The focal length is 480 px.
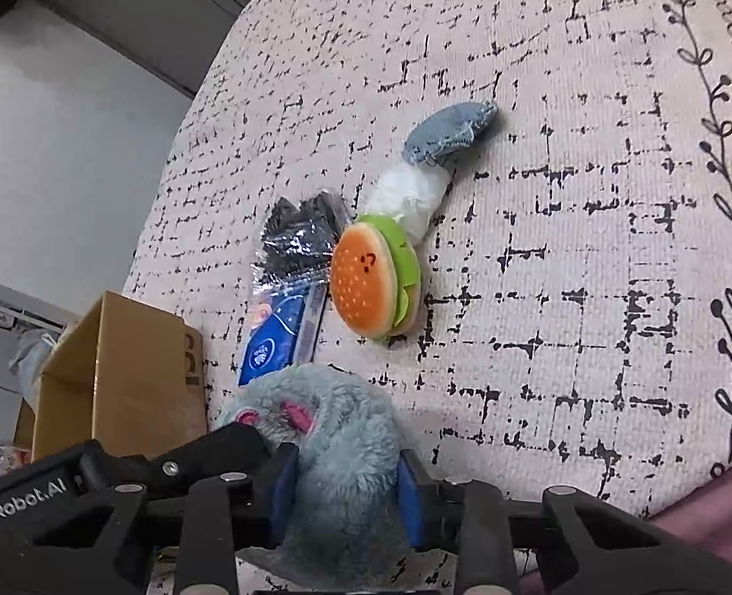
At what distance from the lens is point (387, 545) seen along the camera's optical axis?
0.128 meters

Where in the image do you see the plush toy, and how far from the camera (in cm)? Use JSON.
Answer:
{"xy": [334, 446], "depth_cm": 13.2}

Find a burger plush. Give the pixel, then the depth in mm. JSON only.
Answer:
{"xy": [373, 284], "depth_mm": 218}

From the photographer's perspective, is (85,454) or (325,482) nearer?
(85,454)

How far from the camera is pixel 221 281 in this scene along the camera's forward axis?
0.389 meters

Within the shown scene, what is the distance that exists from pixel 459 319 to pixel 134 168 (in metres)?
1.529

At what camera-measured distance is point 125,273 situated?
1404 mm

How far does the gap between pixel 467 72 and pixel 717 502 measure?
0.891 ft

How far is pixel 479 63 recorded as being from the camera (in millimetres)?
277

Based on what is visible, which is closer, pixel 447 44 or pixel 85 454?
pixel 85 454

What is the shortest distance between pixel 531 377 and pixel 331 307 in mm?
140

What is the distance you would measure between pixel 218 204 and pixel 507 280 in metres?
0.330

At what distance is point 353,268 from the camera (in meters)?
0.228

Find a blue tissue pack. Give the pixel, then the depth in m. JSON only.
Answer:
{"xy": [279, 336], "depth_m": 0.281}

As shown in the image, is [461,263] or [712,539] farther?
[461,263]

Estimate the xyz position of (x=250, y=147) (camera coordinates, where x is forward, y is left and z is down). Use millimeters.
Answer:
(449, 111, -149)

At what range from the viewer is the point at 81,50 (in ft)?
4.153

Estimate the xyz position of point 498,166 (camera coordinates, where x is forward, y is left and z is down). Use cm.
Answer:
(23.2, -6.6, -6.7)

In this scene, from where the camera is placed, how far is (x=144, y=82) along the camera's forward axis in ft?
4.813

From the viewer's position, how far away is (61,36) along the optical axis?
1202mm

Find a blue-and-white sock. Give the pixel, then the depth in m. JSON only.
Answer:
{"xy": [437, 155], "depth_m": 0.230}
